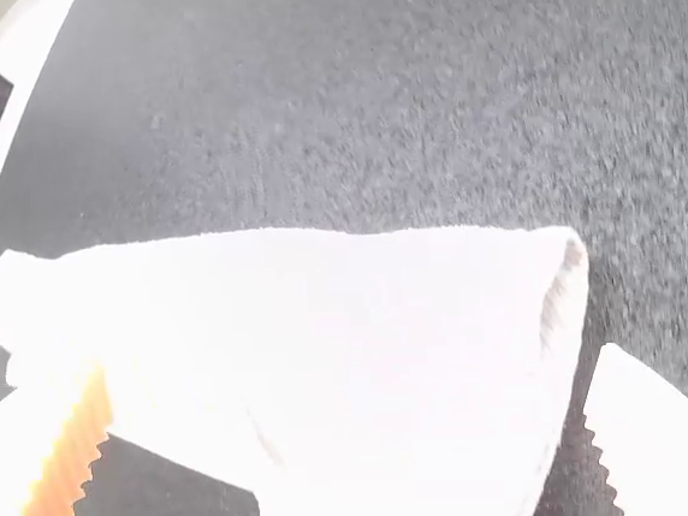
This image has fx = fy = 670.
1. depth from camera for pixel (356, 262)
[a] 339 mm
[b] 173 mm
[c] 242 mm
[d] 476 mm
c
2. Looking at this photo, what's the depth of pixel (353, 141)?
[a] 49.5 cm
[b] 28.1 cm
b
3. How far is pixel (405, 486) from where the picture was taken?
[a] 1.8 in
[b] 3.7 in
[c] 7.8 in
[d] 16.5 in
c
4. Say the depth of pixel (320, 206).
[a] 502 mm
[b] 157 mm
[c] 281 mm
c
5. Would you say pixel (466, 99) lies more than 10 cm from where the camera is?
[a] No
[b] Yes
b
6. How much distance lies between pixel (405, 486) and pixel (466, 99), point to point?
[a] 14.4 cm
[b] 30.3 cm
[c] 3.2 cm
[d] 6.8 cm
a
